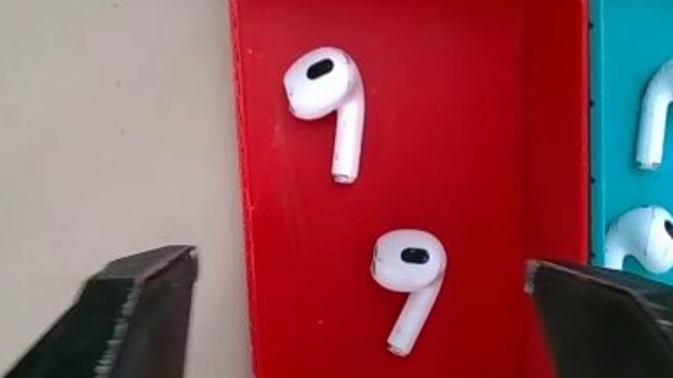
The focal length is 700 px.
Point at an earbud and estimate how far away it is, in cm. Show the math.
Position in the image: (321, 79)
Edges: (307, 55), (359, 158)
Size in the image = √((359 - 307)² + (158 - 55)²) = 115 px
Real size ≈ 2.7 cm
Depth = focal length × real size / size in the image = 700 × 2.7 / 115 = 16.4 cm
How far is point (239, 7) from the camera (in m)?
0.163
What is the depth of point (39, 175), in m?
0.168
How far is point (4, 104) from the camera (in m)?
0.166
